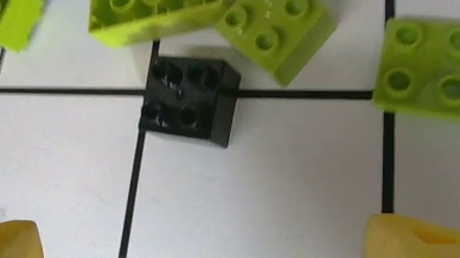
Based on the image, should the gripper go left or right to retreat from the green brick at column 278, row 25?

left

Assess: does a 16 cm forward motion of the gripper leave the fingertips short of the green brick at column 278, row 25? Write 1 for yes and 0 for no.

0

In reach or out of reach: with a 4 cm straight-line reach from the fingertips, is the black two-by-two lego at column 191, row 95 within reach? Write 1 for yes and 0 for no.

0

